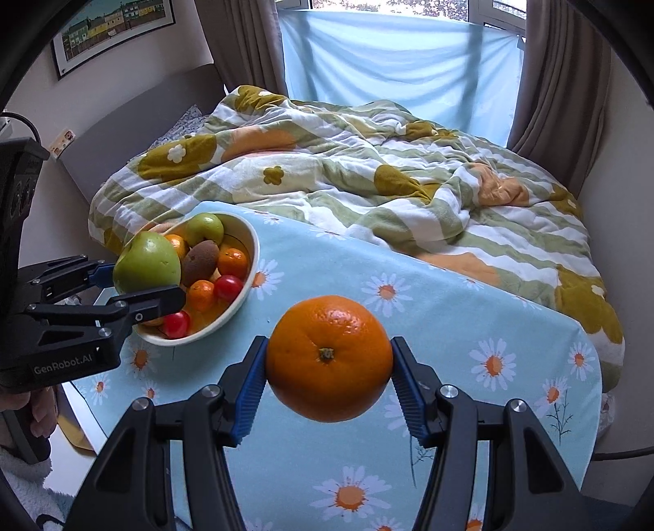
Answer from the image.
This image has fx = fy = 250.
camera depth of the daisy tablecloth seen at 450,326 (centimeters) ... 24
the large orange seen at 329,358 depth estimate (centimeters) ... 9
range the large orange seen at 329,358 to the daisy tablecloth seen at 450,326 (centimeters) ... 20
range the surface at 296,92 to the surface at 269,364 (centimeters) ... 166
